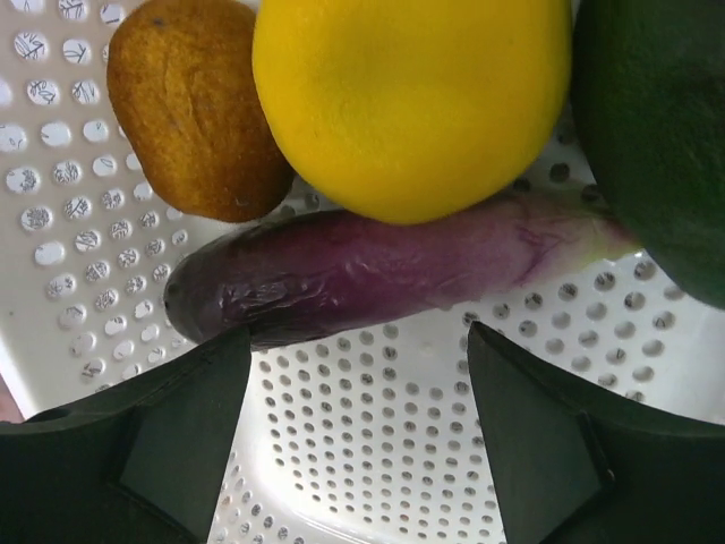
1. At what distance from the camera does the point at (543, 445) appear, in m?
About 0.088 metres
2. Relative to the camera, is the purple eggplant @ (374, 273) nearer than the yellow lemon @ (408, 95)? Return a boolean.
False
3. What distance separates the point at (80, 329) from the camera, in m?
About 0.150 metres
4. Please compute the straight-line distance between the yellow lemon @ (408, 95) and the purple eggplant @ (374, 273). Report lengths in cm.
About 5.7 centimetres
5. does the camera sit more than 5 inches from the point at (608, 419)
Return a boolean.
False
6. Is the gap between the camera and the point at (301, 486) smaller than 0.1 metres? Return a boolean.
False
